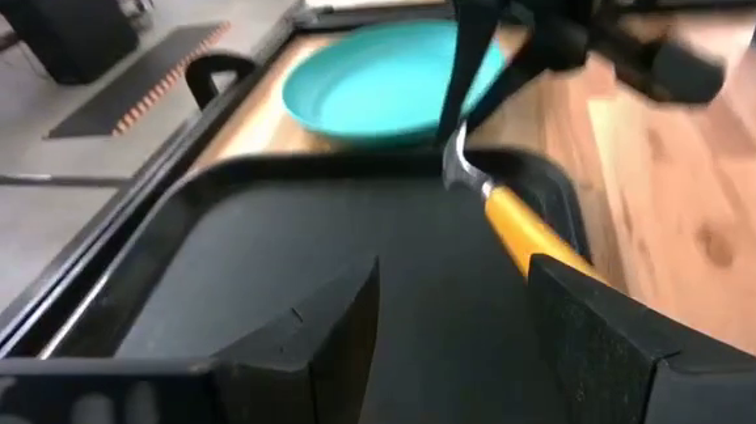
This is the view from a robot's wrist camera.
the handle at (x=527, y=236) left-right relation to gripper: Right
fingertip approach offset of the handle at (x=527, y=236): 2 centimetres
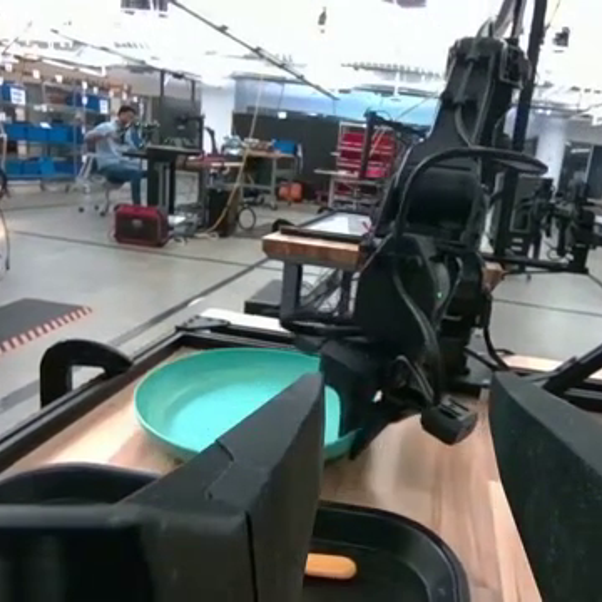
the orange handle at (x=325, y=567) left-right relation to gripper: Left
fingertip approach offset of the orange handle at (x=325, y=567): 19 centimetres
